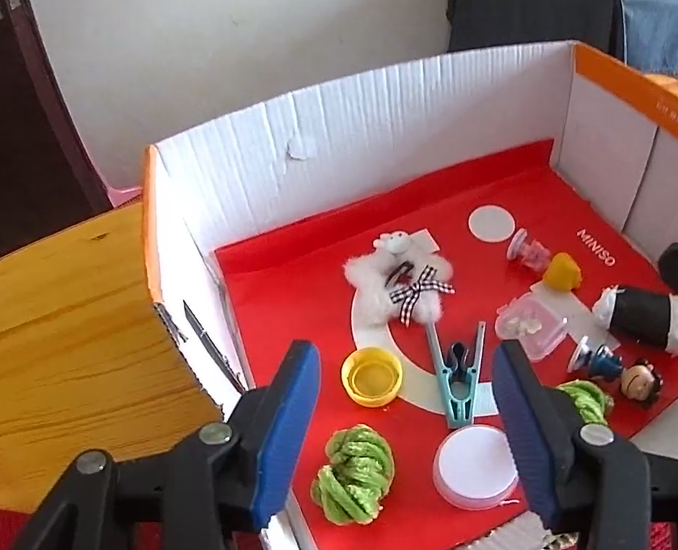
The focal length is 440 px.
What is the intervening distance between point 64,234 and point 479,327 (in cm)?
36.4

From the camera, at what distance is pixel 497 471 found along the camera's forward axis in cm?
17.1

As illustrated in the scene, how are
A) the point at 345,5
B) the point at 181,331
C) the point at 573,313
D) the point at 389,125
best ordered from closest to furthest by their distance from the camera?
the point at 181,331
the point at 573,313
the point at 389,125
the point at 345,5

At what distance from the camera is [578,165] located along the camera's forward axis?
0.943 feet

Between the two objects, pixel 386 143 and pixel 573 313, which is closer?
pixel 573 313

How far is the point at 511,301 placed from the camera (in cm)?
23.3

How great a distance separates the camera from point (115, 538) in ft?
0.196

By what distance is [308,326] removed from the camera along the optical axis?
0.255m

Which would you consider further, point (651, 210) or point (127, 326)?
point (127, 326)

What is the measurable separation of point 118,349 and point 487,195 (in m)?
0.279

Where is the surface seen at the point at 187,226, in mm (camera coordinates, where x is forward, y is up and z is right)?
(245, 26, -88)

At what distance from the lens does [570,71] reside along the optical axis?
0.829 ft

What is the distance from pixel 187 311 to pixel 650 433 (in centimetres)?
21.9

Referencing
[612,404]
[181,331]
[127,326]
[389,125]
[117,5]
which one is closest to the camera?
[181,331]

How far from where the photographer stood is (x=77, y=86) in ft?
3.517

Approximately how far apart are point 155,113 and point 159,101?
0.044 metres

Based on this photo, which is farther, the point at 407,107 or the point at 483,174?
the point at 483,174

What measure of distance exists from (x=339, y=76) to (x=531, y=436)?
138.7 centimetres

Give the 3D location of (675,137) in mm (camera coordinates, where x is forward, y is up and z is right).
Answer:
(189, 77, 190)

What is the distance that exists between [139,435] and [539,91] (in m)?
0.337

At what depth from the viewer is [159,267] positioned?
0.146m

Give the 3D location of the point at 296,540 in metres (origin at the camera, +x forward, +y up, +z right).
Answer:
(0.177, -0.122, -0.024)

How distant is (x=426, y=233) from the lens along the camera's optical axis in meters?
0.289
